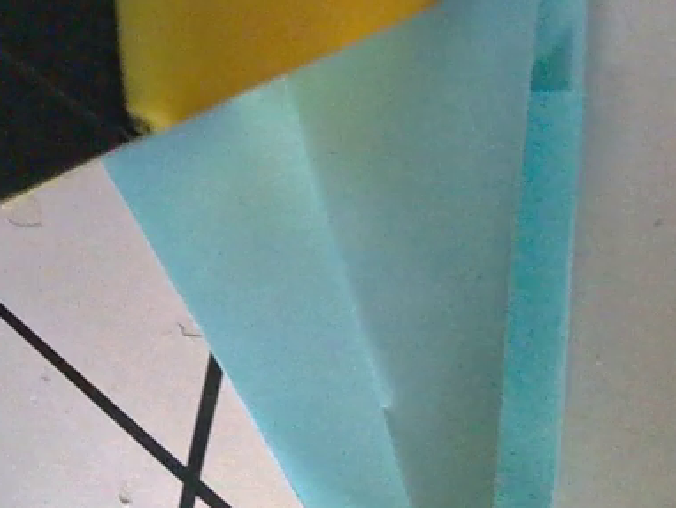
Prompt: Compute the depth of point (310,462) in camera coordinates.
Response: Around 0.110 metres.

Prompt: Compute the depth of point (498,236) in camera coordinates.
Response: Around 0.086 metres.

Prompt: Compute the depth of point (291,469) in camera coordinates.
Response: Around 0.113 metres.

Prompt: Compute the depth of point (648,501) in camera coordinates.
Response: Around 0.080 metres.

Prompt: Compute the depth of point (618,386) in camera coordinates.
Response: Around 0.080 metres.

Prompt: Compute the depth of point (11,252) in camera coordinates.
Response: Around 0.159 metres.

